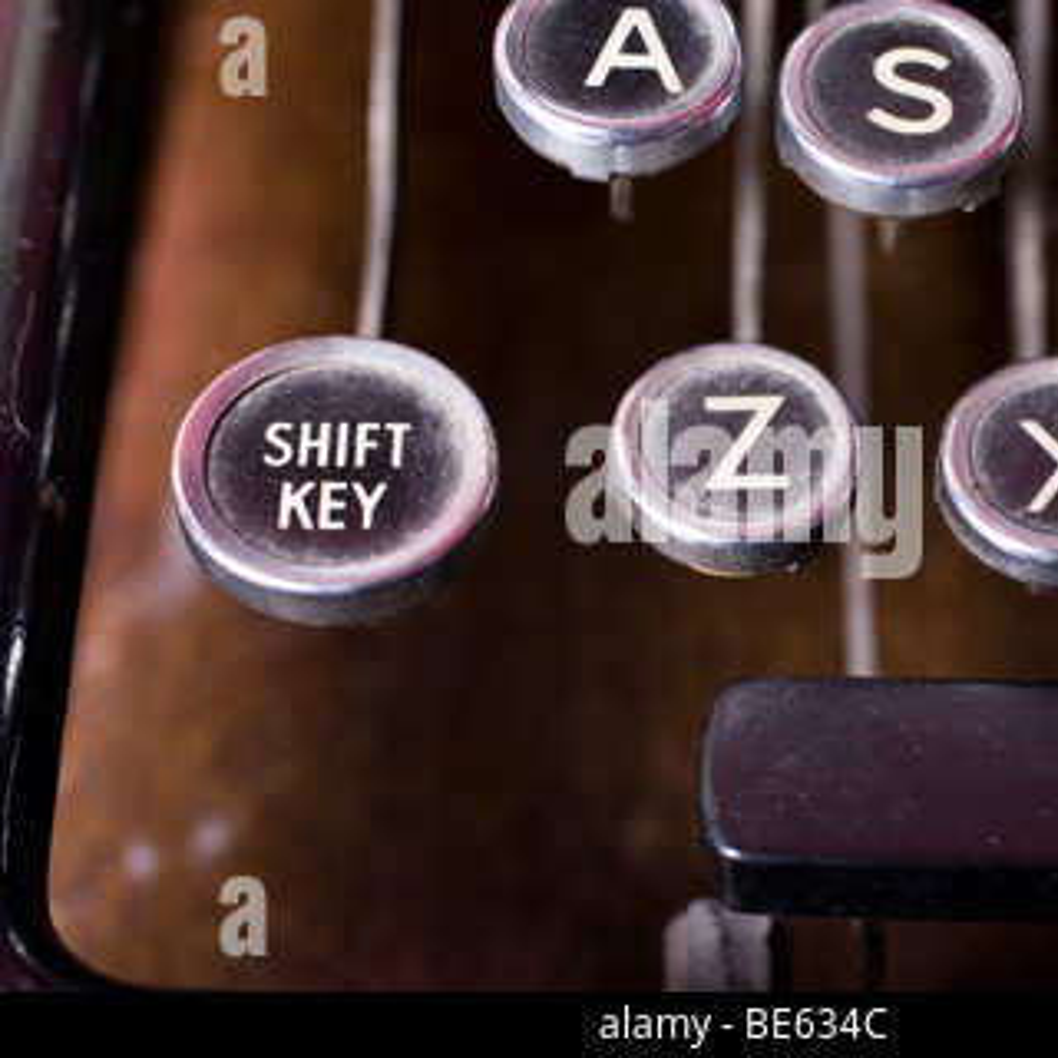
what is distance of the spot at pixel (388, 368) to the camera
A rough figure will do. Answer in a sentence.
As far as I can tell, the spot at pixel (388, 368) is 16 centimetres from the camera.
What's the depth to the round typewriter key at (335, 477)? A rough figure will do. Answer in a sentence.
From where the picture was taken, the round typewriter key at (335, 477) is about 15 centimetres away.
How long would a straight line from the spot at pixel (388, 368) to the spot at pixel (64, 289) be? A rough figure will do. Answer in a sentence.
The straight-line distance between the spot at pixel (388, 368) and the spot at pixel (64, 289) is 2 centimetres.
Give the 3D distance separating the spot at pixel (1000, 543) and the round typewriter key at (335, 477). A rough figure will do. Answer in a sentence.
Taking depth into account, the spot at pixel (1000, 543) and the round typewriter key at (335, 477) are 4 centimetres apart.
Please report the distance between the lens and the spot at pixel (64, 289). A rough figure will do. Answer in a sentence.
The distance from the camera to the spot at pixel (64, 289) comes out to 16 centimetres.
So how far away from us is the spot at pixel (1000, 543) in this picture? A rough figure will do. Answer in a sentence.
Looking through the camera, the spot at pixel (1000, 543) is about 15 centimetres away.
Estimate depth: the spot at pixel (1023, 398). A rough figure will do. Answer in a sentence.
The spot at pixel (1023, 398) lies at roughly 16 centimetres from the camera.
